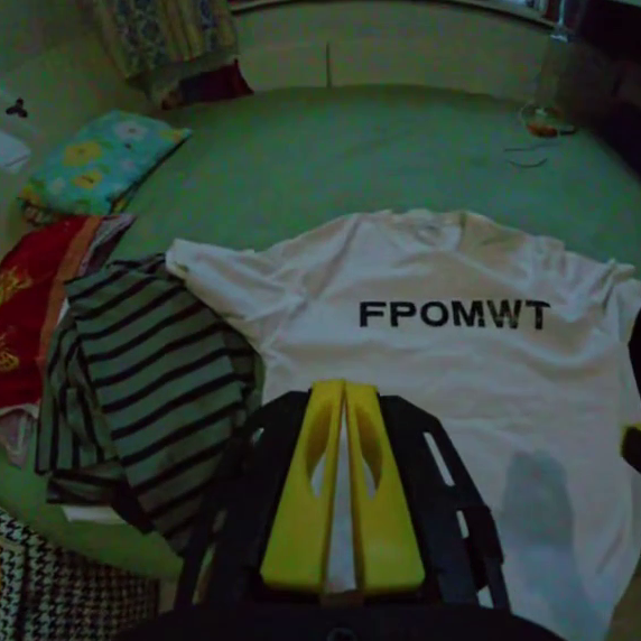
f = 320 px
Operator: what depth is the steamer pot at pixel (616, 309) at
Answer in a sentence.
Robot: I don't see any steamer pot in this image.
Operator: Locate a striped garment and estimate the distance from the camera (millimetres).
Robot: (142, 382), 545 millimetres
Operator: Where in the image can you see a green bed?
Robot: (345, 148)
